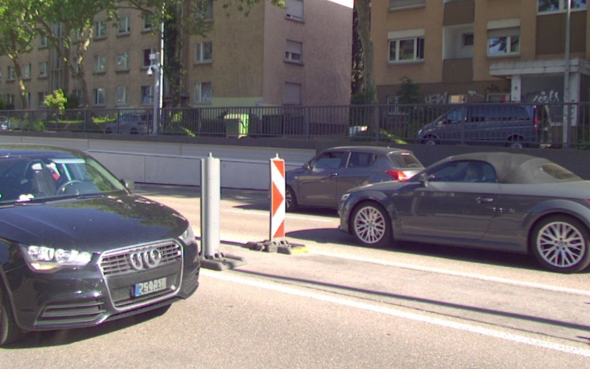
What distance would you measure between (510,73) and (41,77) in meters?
45.5

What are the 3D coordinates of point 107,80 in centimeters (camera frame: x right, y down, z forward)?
(-1538, -829, 4712)

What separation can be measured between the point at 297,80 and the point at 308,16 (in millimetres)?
4439

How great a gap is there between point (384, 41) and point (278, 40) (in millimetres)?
8816

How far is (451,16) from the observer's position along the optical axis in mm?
28299

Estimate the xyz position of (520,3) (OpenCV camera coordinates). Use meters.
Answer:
(10.10, -7.88, 26.28)

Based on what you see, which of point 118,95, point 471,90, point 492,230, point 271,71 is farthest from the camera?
point 118,95

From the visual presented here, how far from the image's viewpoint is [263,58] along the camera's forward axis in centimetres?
3632

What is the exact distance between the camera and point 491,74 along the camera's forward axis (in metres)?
27.3

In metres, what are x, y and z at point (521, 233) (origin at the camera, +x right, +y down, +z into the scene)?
(2.66, 0.55, 7.15)

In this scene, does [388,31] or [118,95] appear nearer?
[388,31]

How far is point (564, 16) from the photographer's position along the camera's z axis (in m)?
25.3

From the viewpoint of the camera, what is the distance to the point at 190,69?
4058 cm

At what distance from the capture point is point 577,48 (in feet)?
82.2

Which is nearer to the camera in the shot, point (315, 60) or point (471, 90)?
point (471, 90)

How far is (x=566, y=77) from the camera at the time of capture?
921 inches

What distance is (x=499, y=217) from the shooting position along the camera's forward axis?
7237 mm

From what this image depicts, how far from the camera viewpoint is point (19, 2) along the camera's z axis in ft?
111

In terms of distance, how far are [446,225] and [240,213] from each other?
6.50 m

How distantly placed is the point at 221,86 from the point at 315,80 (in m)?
6.63

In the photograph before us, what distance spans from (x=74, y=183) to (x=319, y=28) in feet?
119

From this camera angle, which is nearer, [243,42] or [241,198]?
[241,198]

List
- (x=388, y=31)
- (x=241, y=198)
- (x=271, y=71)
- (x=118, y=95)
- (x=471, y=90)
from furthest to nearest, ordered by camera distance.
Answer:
(x=118, y=95), (x=271, y=71), (x=388, y=31), (x=471, y=90), (x=241, y=198)
